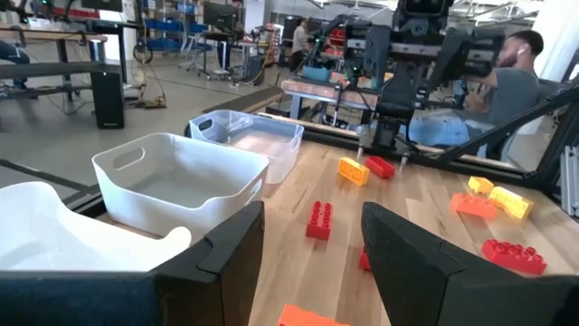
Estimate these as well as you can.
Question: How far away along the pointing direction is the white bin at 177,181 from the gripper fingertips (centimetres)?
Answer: 34 cm

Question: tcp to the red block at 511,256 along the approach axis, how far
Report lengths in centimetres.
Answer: 22 cm

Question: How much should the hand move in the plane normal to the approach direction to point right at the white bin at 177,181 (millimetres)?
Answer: left: 195 mm, then down: 130 mm

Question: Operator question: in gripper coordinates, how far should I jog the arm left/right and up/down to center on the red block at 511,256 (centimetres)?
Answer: right: 28 cm, then down: 19 cm

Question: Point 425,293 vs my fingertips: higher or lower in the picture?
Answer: lower

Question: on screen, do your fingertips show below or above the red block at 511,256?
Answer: above

